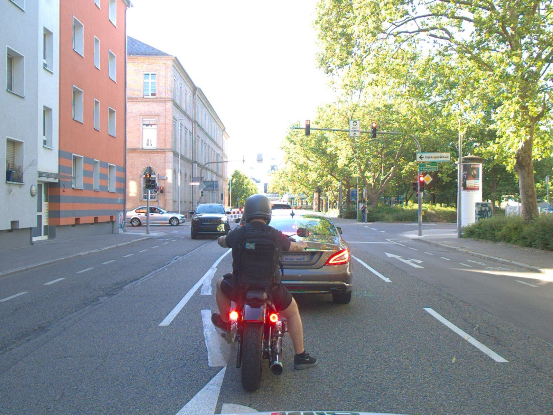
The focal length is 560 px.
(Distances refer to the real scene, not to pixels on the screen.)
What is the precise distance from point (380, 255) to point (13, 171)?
12.0 metres

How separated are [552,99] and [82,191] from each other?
19.5 meters

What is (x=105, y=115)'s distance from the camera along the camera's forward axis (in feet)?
90.9

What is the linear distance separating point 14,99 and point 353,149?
4033 cm

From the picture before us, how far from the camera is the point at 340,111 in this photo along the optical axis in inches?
2086

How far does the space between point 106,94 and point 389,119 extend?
1095 inches

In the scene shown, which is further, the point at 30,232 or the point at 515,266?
the point at 30,232

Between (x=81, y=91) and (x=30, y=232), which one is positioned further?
(x=81, y=91)

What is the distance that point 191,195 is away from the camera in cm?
5997

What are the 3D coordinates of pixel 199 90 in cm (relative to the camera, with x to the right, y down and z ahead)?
(-837, -1211, 6059)

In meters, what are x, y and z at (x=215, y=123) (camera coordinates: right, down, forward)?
(-8.73, -11.34, 79.40)

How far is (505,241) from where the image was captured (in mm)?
21433

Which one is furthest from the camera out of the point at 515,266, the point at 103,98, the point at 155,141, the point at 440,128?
the point at 440,128

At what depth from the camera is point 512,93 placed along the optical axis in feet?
64.9

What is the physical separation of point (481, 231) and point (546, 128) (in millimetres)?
4944

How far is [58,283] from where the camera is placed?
37.2 ft

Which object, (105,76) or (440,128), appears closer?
(105,76)

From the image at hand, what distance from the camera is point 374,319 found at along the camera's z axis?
7.68 m

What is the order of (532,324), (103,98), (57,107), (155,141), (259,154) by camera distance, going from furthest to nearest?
(259,154) > (155,141) > (103,98) > (57,107) > (532,324)

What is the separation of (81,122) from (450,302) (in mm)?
19539

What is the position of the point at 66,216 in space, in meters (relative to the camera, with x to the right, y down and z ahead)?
(-8.43, 0.36, 22.51)

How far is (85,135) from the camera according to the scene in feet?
81.5

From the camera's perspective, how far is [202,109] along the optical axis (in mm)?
66154
